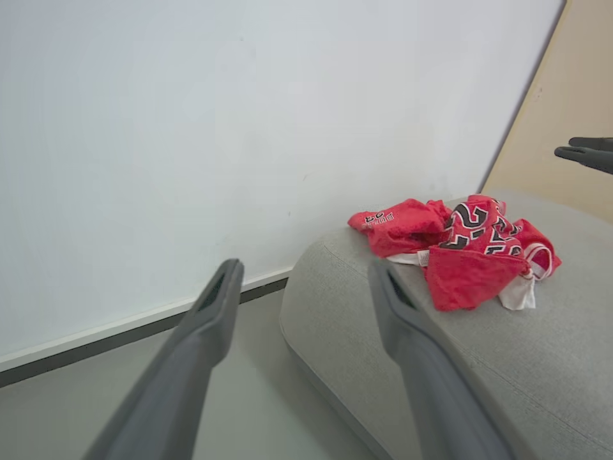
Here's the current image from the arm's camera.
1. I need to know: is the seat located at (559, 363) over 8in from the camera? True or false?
true
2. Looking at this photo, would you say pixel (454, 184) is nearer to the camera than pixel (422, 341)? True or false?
false
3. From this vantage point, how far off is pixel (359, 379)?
18.9in
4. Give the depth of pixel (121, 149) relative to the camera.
19.2in
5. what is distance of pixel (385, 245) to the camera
19.2in
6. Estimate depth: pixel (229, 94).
22.3in
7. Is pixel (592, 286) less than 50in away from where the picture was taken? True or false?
true
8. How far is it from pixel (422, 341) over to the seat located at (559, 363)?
16.7in
